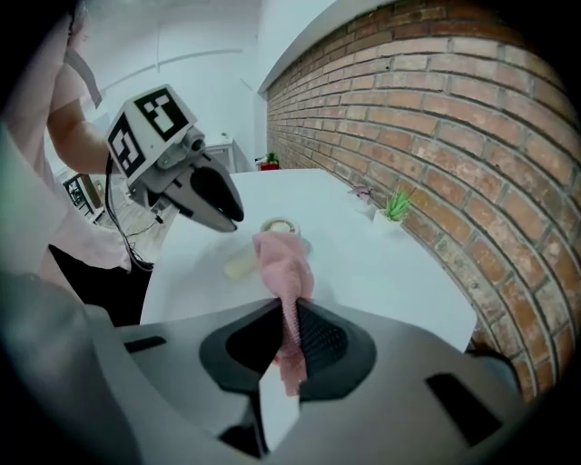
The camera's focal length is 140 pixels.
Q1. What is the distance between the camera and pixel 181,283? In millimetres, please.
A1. Its depth is about 178 millimetres.

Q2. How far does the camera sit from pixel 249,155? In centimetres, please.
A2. The depth is 204.8 centimetres.

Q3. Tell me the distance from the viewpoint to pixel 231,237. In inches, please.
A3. Approximately 10.5 inches.

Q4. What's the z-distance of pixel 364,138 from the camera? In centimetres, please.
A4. I'd say 38.8 centimetres.

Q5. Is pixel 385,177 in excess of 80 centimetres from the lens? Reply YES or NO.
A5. NO

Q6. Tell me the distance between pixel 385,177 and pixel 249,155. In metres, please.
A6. About 2.215 metres apart.

